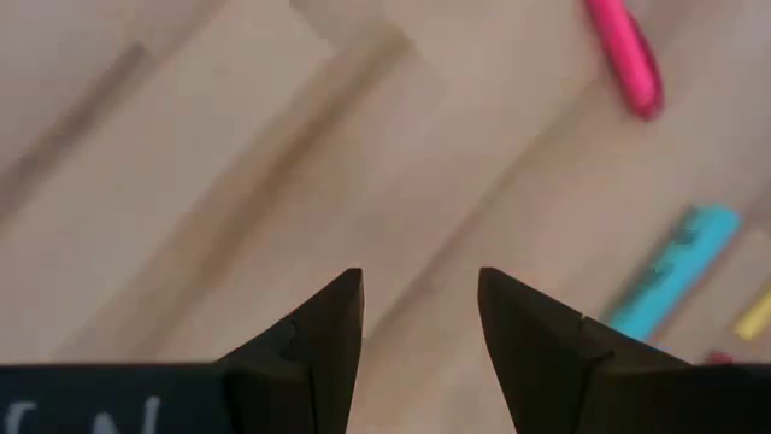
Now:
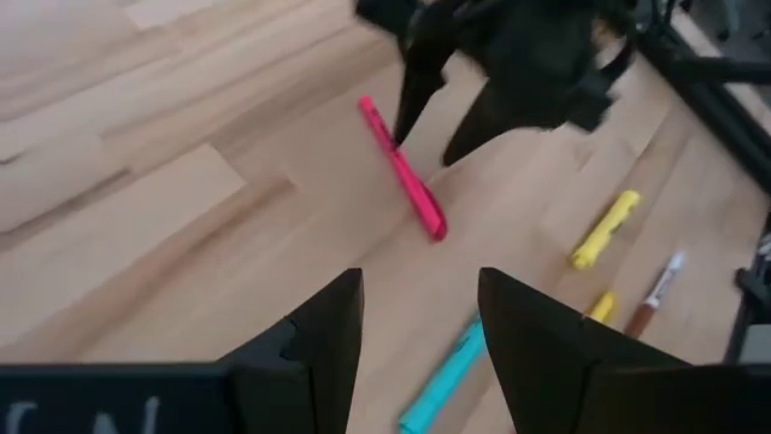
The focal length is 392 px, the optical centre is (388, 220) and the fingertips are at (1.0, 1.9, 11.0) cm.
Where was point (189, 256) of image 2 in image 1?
[276, 178]
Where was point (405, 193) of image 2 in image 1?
[596, 36]
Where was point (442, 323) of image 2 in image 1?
[632, 245]
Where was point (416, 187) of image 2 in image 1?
[617, 22]
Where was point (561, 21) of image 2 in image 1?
out of view
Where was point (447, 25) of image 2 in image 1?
out of view
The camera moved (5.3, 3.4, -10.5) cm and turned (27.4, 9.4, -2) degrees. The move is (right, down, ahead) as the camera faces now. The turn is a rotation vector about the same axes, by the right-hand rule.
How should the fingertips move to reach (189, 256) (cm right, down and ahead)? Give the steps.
In image 1: (276, 178)
Lens distortion: small
Corrected for the turn = (276, 178) rotated by (-27.4, -9.4, 2) degrees = (189, 371)
Parallax in y = 371 - 256 = 115 px
Pixels from centre = 371 - 220 = 151 px
Depth = (focal length * move down - pixels from centre * move ahead) / parallax = (392 * 3.4 - 151 * (-10.5)) / 115 = (1332.8 - (-1585.5)) / 115 = 2918.3 / 115 = 25.4 cm
Right of the camera = (x - centre x) * depth / focal length = (189 - 388) * 25.4 / 392 = -12.9 cm
Down from the camera = (y - centre y) * depth / focal length = (256 - 220) * 25.4 / 392 = 2.3 cm
Offset = (right, down, depth) - fingertips = (-12.9, 2.3, 25.4) - (1.0, 1.9, 11.0) = (-13.9, 0.4, 14.4) cm
Would closing now pinch that exact spot? no
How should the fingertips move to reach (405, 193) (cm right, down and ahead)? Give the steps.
In image 1: (596, 36)
Lens distortion: small
Corrected for the turn = (596, 36) rotated by (-27.4, -9.4, 2) degrees = (507, 246)
Parallax in x = 507 - 405 = 102 px
Pixels from centre = 507 - 388 = 119 px
Depth = (focal length * move right - pixels from centre * move ahead) / parallax = (392 * 5.3 - 119 * (-10.5)) / 102 = (2077.6 - (-1249.5)) / 102 = 3327.1 / 102 = 32.6 cm
Right of the camera = (x - centre x) * depth / focal length = (405 - 388) * 32.6 / 392 = 1.4 cm
Down from the camera = (y - centre y) * depth / focal length = (193 - 220) * 32.6 / 392 = -2.2 cm
Offset = (right, down, depth) - fingertips = (1.4, -2.2, 32.6) - (1.0, 1.9, 11.0) = (0.4, -4.1, 21.6) cm
Would closing now pinch that exact spot? no
